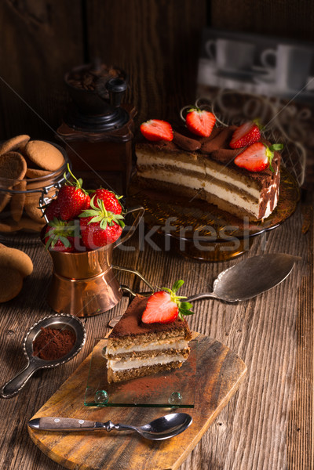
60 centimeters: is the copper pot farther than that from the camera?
Yep
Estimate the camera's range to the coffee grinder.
Approx. 124 centimeters
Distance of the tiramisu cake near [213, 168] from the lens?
Approx. 126 centimeters
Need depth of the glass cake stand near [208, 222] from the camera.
Approx. 120 centimeters
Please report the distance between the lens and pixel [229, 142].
Approx. 125 centimeters
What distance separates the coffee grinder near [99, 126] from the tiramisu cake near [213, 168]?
Approx. 18 centimeters
